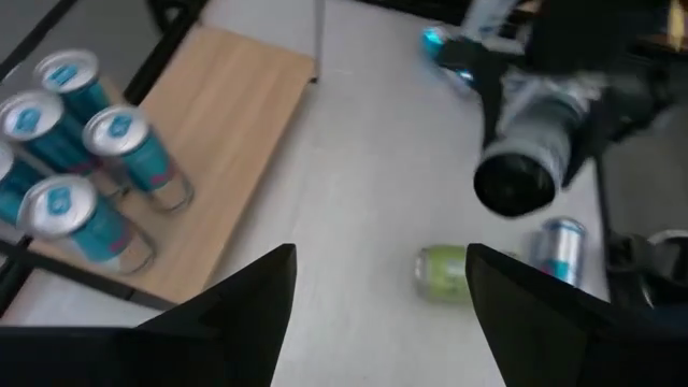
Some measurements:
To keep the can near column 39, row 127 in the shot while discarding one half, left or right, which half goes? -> right
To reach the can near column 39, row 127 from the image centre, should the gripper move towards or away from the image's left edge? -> towards
